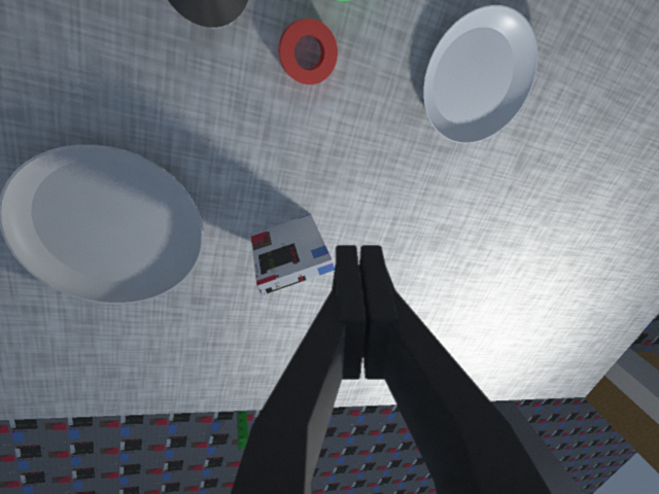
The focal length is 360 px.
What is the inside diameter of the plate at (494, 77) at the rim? approx. 14.7 cm
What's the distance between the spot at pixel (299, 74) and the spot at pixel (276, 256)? approx. 19.9 cm
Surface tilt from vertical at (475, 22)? approx. 56°
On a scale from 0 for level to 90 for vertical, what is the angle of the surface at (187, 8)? approx. 55°
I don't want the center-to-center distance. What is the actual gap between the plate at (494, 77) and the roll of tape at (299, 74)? approx. 10.6 cm
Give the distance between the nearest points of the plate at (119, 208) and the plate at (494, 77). approx. 29.5 cm
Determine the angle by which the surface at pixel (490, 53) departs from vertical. approx. 90°
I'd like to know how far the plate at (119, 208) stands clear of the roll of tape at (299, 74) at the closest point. approx. 16.7 cm
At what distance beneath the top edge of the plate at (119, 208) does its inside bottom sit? approx. 2.1 cm
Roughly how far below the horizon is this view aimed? approx. 56°
